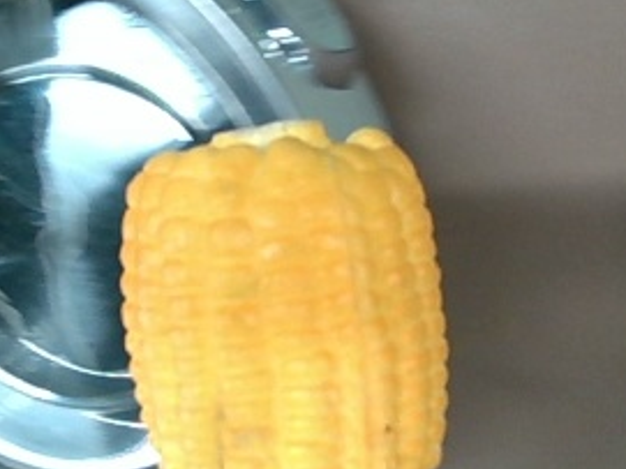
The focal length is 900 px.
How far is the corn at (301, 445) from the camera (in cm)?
13.5
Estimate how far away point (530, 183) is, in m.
0.357
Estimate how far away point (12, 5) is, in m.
0.320
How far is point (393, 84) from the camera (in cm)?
35.5
